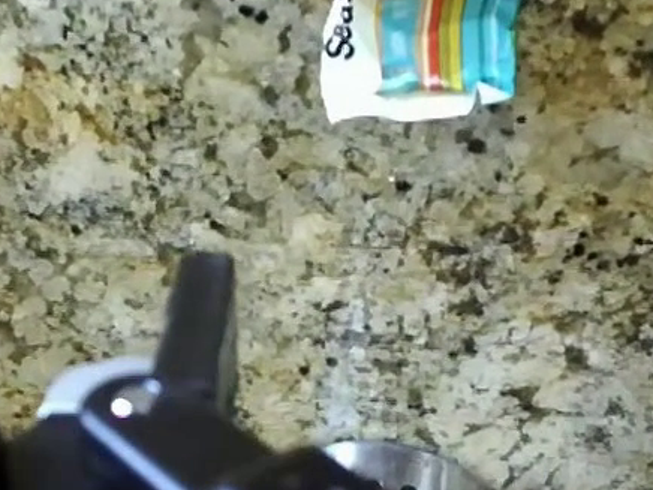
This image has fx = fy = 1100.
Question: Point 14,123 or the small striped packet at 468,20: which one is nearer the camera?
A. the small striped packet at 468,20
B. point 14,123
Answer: A.

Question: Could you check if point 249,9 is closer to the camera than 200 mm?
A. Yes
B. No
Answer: B.

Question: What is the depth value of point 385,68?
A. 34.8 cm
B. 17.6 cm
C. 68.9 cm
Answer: A.

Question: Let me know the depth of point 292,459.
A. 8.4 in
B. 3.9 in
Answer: B.

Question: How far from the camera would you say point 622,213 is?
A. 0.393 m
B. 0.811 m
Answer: A.

